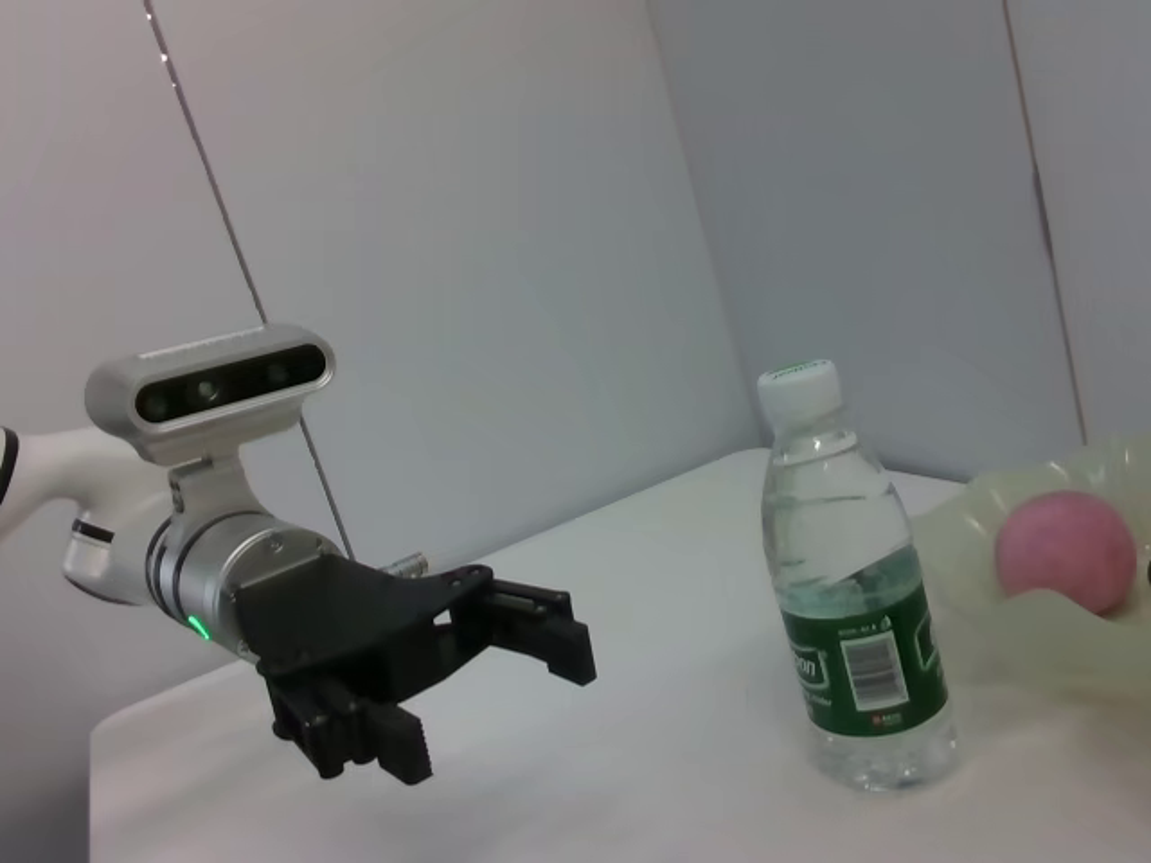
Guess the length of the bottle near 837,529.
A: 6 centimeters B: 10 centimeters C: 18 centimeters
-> C
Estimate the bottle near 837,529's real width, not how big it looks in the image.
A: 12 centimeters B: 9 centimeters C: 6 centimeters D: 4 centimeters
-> C
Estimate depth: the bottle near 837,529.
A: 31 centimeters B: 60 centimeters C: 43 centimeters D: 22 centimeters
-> C
